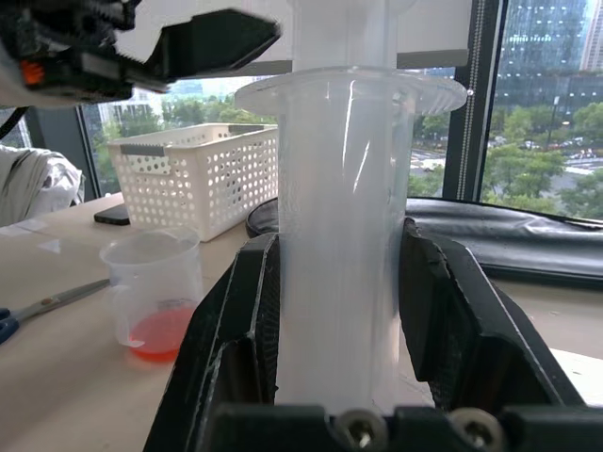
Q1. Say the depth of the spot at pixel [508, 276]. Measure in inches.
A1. 15.5 inches

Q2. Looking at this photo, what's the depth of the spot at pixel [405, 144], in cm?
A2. 9.1 centimeters

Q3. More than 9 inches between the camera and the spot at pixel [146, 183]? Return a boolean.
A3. True

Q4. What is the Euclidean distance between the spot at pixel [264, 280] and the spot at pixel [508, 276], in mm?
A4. 394 millimeters

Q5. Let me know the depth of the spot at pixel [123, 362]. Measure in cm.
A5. 28.6 centimeters

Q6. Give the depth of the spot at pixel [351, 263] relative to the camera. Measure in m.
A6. 0.089 meters

